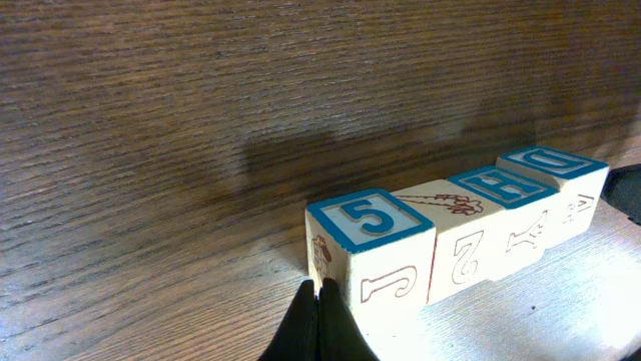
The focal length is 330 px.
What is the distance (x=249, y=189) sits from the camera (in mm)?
97

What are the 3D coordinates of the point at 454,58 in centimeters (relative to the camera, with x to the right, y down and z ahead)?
(4.6, -4.3, 11.3)

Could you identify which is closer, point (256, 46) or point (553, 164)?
point (256, 46)

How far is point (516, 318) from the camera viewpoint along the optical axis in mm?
210

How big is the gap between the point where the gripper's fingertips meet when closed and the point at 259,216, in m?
0.030

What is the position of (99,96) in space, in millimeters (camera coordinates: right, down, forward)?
(-50, -19, 73)

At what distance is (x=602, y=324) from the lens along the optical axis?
29.5cm

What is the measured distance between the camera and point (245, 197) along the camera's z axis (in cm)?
9.7

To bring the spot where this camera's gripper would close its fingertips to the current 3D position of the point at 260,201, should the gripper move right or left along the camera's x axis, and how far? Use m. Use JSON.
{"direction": "left", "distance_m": 0.017}

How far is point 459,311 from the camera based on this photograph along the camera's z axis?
0.175 m

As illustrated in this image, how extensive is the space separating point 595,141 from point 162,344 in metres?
0.225

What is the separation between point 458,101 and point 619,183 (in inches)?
3.57

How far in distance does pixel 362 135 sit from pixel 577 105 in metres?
0.123

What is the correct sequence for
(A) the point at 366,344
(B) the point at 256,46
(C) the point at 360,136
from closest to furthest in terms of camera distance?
(A) the point at 366,344 → (B) the point at 256,46 → (C) the point at 360,136

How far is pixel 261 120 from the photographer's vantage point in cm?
9.1

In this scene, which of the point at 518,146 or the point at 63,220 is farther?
the point at 518,146

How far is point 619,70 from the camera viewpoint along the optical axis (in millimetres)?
161

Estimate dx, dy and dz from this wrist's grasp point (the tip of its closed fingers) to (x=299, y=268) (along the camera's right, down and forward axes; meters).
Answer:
(-0.007, -0.003, 0.020)

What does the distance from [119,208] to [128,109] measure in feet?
0.083

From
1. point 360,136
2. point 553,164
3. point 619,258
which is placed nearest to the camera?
point 360,136

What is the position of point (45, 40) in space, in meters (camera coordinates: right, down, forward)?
(-0.056, -0.029, 0.066)

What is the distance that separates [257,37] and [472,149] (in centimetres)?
9.6

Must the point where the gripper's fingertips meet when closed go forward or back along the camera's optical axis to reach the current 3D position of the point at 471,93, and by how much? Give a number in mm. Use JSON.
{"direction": "forward", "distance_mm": 27}

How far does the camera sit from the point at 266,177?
0.098 m

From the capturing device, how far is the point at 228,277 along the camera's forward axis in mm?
104
